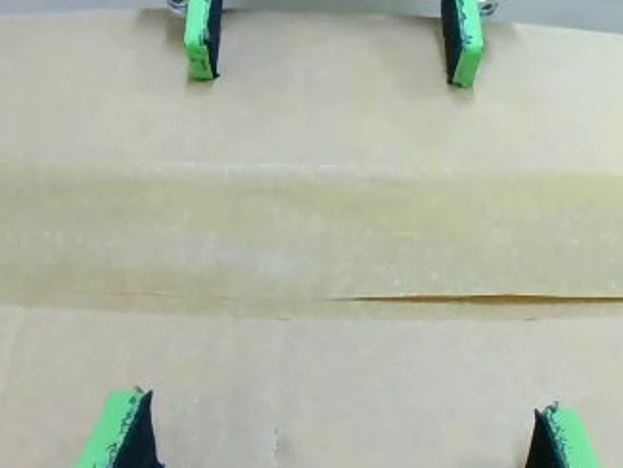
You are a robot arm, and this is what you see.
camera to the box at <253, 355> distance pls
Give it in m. 0.157 metres
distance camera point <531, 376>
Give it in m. 0.154 metres
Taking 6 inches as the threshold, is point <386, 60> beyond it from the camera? yes
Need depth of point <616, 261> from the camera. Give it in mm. 178 millimetres
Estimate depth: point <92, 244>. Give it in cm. 17.8 centimetres
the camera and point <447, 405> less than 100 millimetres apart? no
